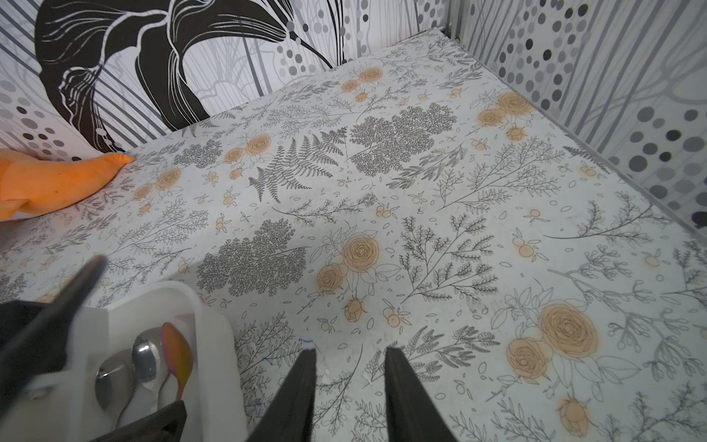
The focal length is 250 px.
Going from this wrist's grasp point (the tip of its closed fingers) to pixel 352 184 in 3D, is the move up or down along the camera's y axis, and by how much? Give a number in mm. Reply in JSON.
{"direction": "up", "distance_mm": 93}

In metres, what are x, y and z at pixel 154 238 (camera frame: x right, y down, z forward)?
(-0.255, 0.021, 0.322)

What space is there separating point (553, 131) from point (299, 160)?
31.4 cm

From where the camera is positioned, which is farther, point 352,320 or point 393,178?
point 393,178

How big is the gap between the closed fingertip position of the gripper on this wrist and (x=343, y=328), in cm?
13.7

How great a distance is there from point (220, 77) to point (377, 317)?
1.404 ft

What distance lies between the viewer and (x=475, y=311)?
0.214m

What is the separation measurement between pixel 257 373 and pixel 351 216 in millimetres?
168

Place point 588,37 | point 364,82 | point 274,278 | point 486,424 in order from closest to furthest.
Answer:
point 486,424 < point 274,278 < point 588,37 < point 364,82

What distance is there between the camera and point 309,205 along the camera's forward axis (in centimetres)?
30.2

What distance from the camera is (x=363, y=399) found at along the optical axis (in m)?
0.197

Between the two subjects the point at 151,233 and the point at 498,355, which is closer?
the point at 498,355

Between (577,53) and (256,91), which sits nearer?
(577,53)

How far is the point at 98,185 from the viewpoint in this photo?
381mm

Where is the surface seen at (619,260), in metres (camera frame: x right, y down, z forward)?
(0.231, 0.032, 0.212)

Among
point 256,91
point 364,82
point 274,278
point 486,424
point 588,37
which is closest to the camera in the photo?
point 486,424

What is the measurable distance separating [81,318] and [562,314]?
0.323 meters

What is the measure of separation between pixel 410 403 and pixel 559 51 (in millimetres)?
439

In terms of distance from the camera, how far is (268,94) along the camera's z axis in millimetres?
436

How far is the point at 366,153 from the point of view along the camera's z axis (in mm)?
326

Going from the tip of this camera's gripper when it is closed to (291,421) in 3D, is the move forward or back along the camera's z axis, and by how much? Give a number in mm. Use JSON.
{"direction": "back", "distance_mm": 34}

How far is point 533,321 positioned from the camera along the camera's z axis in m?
0.202

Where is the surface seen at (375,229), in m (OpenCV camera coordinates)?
(0.028, 0.009, 0.270)

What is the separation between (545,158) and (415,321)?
0.733 feet

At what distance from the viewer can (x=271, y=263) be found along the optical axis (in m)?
0.273

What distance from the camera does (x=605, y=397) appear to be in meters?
0.173

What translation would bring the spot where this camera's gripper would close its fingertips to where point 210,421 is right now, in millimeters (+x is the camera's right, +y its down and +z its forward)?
(-85, 62, 55)
